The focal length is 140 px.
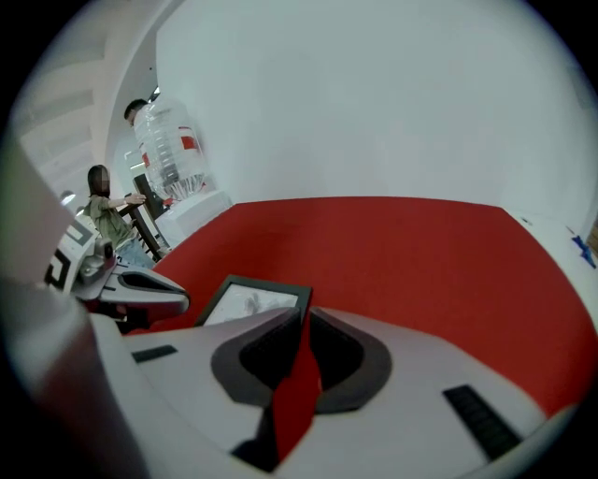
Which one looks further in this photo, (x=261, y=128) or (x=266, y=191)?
(x=266, y=191)

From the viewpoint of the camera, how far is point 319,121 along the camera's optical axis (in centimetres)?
36.9

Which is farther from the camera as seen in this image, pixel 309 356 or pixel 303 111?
pixel 303 111

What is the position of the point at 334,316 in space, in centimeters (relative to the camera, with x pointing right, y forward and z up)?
(2.2, 8.7, -5.3)

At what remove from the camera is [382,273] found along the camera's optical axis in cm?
20.0

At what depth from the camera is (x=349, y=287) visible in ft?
0.635

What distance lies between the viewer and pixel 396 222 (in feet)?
1.001

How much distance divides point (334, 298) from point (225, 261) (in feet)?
0.810

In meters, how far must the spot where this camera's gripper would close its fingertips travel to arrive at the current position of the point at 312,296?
0.095

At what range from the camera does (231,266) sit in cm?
27.9

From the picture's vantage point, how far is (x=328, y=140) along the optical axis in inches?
15.68

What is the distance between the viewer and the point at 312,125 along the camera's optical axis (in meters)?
0.383

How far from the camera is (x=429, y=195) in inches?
14.74

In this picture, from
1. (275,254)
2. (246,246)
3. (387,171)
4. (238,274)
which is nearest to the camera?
(238,274)

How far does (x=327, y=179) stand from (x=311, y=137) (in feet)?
0.493

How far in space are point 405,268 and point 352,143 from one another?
392mm

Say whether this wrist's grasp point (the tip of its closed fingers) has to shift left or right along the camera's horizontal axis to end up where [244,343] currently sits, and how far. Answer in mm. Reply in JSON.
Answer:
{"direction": "left", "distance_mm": 19}

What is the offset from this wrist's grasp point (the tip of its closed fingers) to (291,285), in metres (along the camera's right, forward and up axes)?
(-0.006, 0.099, -0.018)

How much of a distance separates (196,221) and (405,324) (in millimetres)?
689

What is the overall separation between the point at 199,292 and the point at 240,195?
0.523 m

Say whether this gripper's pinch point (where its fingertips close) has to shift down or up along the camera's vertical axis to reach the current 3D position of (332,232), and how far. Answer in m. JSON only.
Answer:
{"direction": "up", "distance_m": 0.067}

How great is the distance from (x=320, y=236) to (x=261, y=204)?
367 millimetres

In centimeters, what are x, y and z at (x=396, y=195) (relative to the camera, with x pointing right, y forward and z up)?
(33.0, 42.2, 14.8)

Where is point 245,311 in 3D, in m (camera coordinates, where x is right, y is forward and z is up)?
(-0.078, 0.178, -0.102)

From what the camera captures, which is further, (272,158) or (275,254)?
(272,158)

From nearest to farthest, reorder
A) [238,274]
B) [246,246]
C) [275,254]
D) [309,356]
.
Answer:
[309,356] < [238,274] < [275,254] < [246,246]

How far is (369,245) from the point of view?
0.257 m
